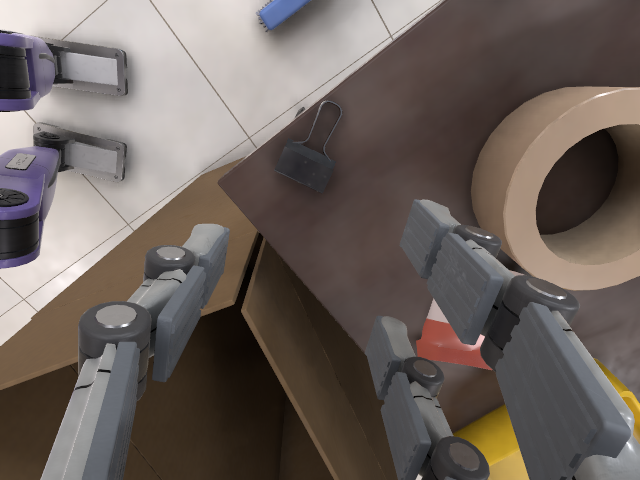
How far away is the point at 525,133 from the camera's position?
0.209 m

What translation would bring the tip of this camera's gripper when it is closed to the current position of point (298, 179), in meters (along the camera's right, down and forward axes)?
(-0.009, -0.054, 0.089)

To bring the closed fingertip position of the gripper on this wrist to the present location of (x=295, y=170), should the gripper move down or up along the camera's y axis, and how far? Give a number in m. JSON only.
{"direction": "up", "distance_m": 0.059}

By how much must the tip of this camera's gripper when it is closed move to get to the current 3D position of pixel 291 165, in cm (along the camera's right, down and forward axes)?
(-1.3, -6.2, 8.7)

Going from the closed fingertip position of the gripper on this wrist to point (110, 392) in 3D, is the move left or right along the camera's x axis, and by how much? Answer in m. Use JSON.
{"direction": "left", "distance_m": 0.034}

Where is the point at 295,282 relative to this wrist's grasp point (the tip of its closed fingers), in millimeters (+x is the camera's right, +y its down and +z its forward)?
(-21, 25, 251)

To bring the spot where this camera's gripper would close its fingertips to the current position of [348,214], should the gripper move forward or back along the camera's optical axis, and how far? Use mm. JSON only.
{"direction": "forward", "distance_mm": 115}

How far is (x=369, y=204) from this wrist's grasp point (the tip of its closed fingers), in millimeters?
126

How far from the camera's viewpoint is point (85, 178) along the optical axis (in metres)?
0.990

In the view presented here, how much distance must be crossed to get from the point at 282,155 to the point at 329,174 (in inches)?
1.18

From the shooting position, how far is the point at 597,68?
23.1 centimetres

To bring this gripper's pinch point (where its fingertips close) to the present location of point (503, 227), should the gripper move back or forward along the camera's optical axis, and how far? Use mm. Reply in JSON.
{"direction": "forward", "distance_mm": 71}

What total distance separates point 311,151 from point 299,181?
0.065 feet

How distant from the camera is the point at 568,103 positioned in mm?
200

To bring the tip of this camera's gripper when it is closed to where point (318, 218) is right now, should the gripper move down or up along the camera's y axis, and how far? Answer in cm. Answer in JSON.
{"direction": "up", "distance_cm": 3.2}

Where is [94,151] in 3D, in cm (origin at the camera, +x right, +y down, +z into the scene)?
(-53.3, -20.9, 92.9)

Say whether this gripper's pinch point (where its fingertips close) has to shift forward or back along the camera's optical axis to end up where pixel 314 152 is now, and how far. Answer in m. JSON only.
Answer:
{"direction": "forward", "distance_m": 0.092}

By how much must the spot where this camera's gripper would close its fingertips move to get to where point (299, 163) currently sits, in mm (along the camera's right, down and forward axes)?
(-8, -63, 87)

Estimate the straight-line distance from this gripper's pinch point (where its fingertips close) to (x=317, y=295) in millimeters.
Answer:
139

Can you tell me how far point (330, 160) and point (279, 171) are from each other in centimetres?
3.2
